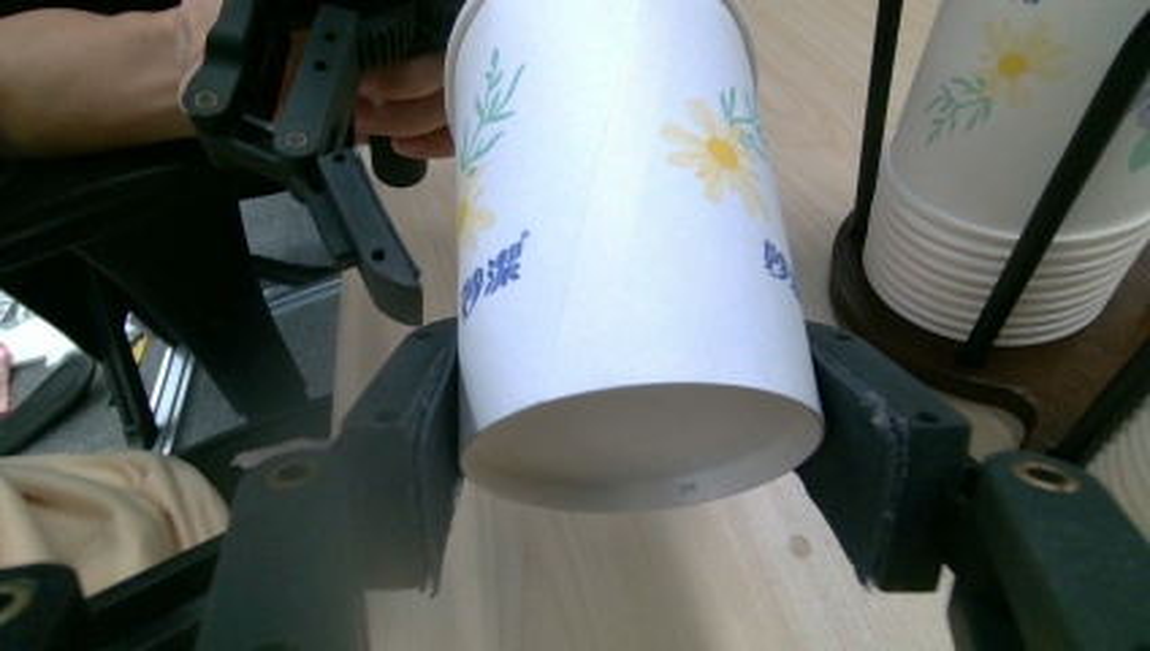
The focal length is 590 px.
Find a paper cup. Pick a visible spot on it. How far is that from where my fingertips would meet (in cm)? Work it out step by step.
Where the fingertips would meet: at (620, 358), depth ≈ 11.2 cm
Paper cup: at (641, 405), depth ≈ 6.4 cm
Forward = object depth - fingertip depth = 6.4 - 11.2 = -4.8 cm
Right of the fingertips ≈ -0.2 cm
Down from the fingertips ≈ 0.2 cm
Straight-line distance = sqrt(forward^2 + right^2 + down^2) = sqrt((-4.8)^2 + (-0.2)^2 + 0.2^2) = 4.8 cm
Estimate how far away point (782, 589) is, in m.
0.17
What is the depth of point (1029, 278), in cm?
15.2
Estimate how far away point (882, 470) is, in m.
0.07
